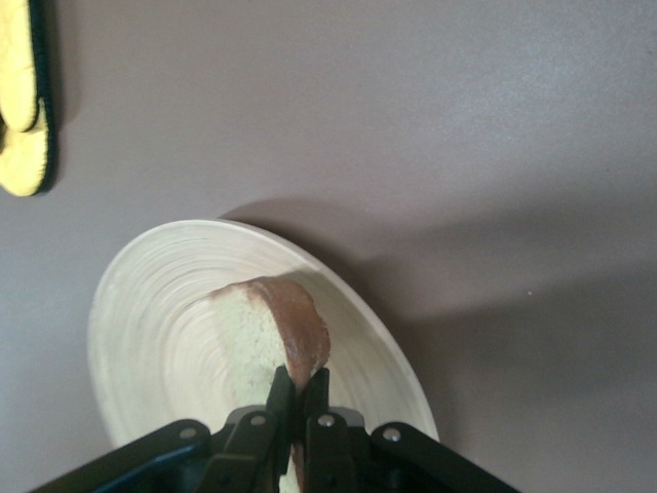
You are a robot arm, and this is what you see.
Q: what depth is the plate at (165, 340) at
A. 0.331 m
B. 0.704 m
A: A. 0.331 m
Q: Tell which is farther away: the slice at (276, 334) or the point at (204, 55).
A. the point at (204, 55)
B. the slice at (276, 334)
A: A. the point at (204, 55)
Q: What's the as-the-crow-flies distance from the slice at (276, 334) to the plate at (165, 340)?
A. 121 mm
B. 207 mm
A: B. 207 mm
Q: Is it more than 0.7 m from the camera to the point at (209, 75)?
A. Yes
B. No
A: B. No
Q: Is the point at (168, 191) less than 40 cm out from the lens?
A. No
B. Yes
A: B. Yes
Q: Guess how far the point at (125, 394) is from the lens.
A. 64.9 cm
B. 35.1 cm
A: B. 35.1 cm
